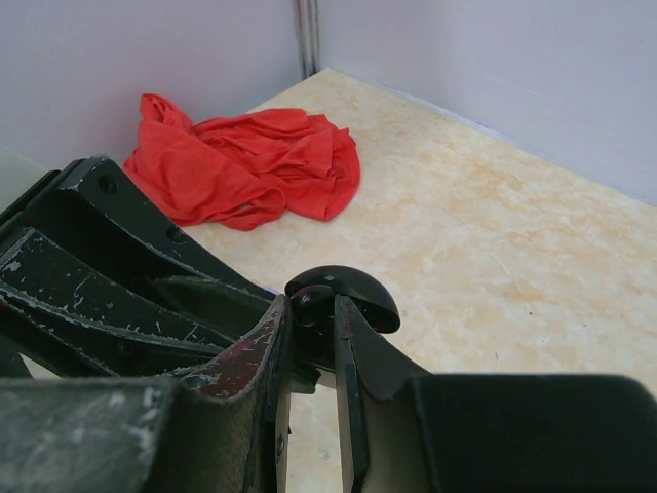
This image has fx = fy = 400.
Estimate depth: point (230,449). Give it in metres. 0.048 m
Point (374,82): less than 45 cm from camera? No
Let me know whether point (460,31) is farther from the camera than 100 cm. No
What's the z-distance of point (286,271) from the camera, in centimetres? 51.0 cm
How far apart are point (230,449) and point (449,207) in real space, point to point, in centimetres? 55.6 cm
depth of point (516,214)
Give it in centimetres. 55.3 cm
